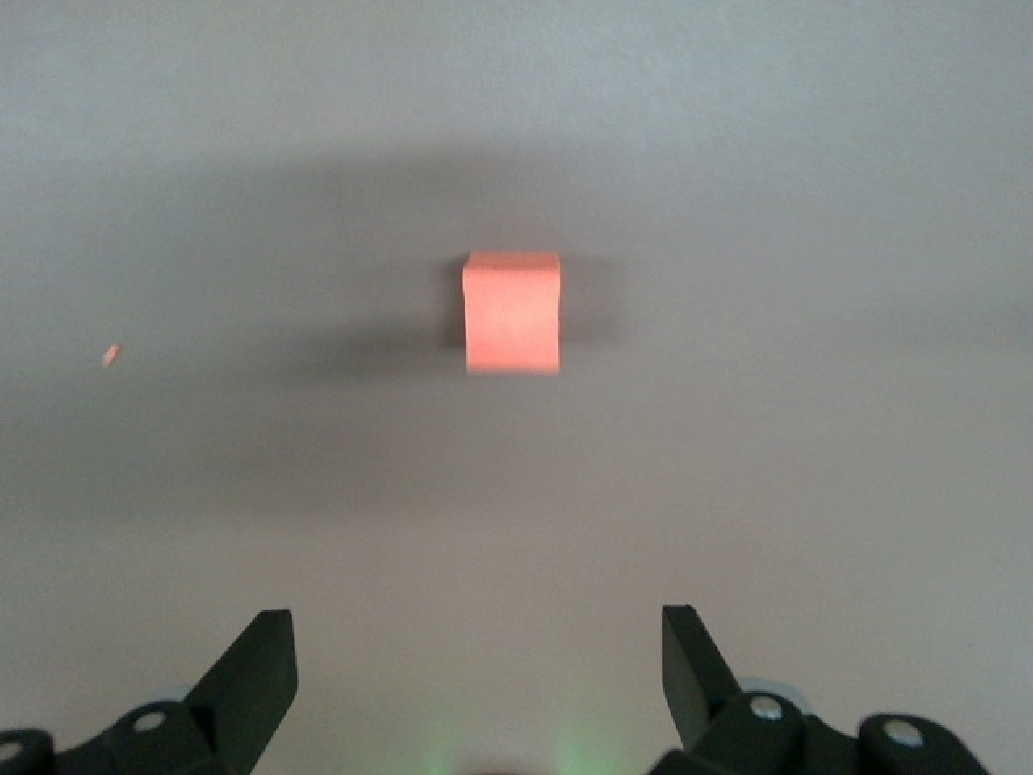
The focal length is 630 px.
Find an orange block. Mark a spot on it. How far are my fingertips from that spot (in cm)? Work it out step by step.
Where the fingertips would meet: at (479, 617), depth ≈ 16.4 cm
Orange block: at (510, 289), depth ≈ 38.3 cm
Ahead = object depth - fingertip depth = 38.3 - 16.4 = 21.9 cm
Right of the fingertips ≈ 0.5 cm
Down from the fingertips ≈ -12.1 cm
Straight-line distance = sqrt(ahead^2 + right^2 + down^2) = sqrt(21.9^2 + 0.5^2 + (-12.1)^2) = 25.0 cm
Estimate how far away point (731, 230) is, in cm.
41.0
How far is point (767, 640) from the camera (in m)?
0.552
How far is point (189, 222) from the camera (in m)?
0.417
